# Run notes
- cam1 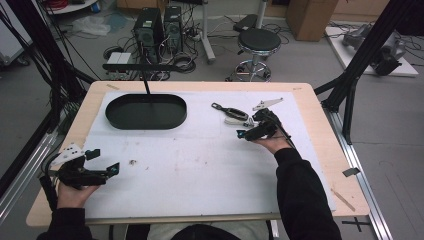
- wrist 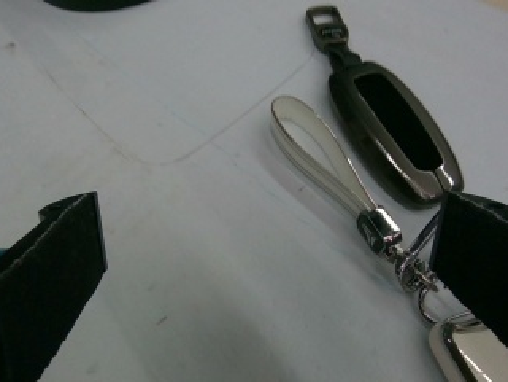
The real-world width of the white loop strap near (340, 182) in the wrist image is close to 2.0 centimeters.
